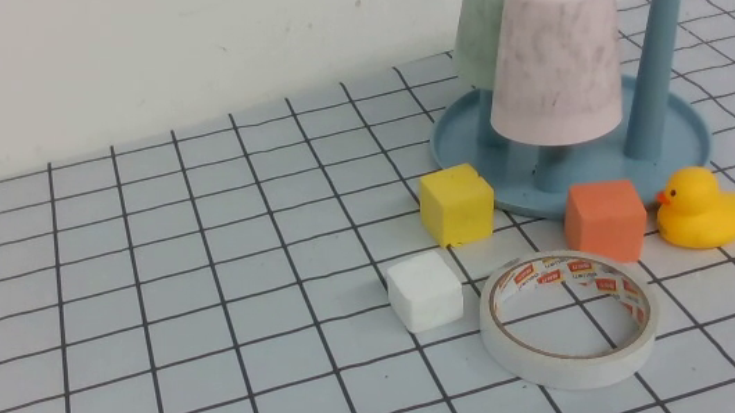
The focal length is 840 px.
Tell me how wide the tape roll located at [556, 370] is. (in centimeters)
8.9 cm
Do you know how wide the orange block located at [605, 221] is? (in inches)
1.8 in
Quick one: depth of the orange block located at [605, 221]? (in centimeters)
47.5 cm
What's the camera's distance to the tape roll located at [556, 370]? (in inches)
16.6 in
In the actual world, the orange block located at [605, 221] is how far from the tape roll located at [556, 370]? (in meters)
0.105 m
